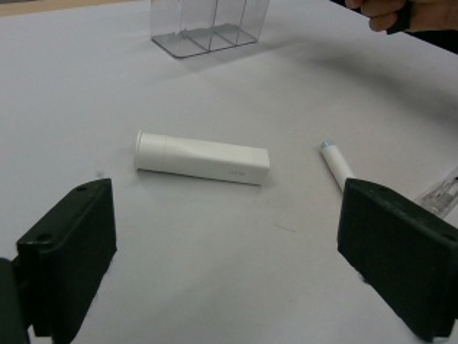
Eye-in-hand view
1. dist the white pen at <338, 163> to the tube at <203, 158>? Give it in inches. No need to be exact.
4 inches
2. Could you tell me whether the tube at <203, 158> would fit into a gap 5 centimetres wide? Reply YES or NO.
YES
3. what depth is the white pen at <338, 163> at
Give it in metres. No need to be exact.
0.23 metres
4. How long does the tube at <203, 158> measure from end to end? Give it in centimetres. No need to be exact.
9 centimetres
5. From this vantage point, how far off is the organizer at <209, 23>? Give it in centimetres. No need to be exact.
33 centimetres
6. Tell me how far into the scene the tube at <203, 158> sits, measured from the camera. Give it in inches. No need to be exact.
8 inches
